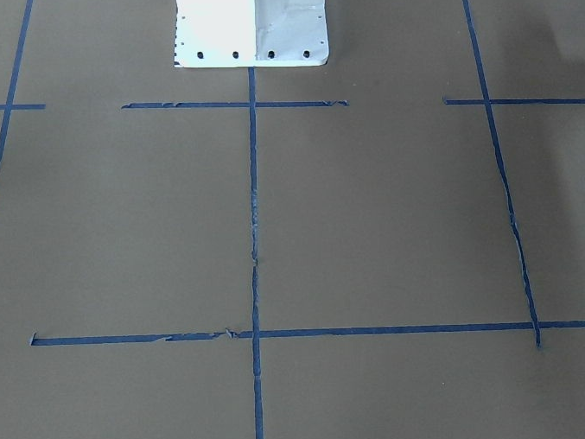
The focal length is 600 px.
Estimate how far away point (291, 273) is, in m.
0.88
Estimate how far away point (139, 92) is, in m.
1.00
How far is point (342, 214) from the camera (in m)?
0.93
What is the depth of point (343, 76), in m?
1.03
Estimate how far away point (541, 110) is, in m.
1.02
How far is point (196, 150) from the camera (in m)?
0.96
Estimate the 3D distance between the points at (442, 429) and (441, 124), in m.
0.50
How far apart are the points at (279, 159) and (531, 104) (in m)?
0.45
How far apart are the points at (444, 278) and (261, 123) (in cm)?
38.7
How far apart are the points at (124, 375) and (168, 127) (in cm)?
40.9
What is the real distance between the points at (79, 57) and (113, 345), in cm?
52.0
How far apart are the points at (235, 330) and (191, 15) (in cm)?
58.3
